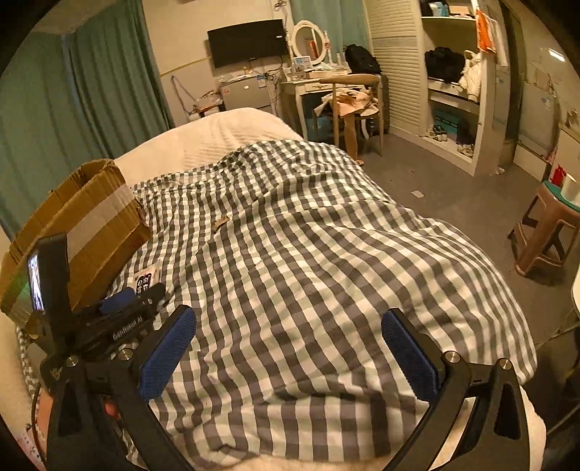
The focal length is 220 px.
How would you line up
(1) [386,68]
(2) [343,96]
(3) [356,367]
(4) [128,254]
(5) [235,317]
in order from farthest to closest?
(1) [386,68], (2) [343,96], (4) [128,254], (5) [235,317], (3) [356,367]

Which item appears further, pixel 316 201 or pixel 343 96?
pixel 343 96

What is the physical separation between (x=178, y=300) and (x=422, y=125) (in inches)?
96.32

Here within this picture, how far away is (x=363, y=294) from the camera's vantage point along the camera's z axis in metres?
0.160

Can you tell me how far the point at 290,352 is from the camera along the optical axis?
15.4 centimetres

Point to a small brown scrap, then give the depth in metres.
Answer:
(221, 222), 0.315 metres

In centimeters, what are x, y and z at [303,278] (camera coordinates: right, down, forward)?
(1.2, 3.2, 19.5)

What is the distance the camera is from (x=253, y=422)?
0.105m

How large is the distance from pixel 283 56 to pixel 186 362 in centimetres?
249.0

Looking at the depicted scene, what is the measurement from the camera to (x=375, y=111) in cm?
141.5

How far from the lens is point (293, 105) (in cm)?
181.3

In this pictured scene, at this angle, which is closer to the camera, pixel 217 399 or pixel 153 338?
pixel 153 338

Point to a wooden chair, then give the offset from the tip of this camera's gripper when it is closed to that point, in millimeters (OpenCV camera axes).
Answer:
(350, 79), offset (430, -1188, 1104)

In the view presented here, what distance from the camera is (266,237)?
26.6 centimetres

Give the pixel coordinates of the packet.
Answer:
(146, 284)

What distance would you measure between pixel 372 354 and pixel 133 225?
348 mm

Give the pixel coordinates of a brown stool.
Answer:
[543,232]

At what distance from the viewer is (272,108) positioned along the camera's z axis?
5.711ft

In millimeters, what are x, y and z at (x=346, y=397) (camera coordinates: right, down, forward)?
(35, 96, 112)

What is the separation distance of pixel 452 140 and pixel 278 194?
7.589ft

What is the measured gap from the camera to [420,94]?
5.051 ft

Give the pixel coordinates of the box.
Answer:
(90, 232)
